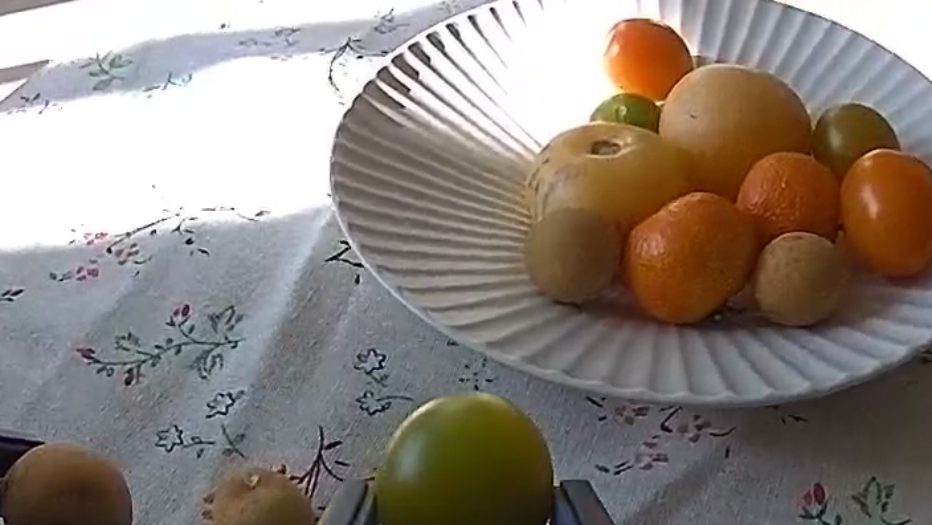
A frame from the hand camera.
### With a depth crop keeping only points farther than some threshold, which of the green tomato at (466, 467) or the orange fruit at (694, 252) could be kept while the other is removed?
the orange fruit

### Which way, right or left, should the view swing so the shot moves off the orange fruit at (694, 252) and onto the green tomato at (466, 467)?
left

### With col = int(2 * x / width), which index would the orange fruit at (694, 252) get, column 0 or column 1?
column 1

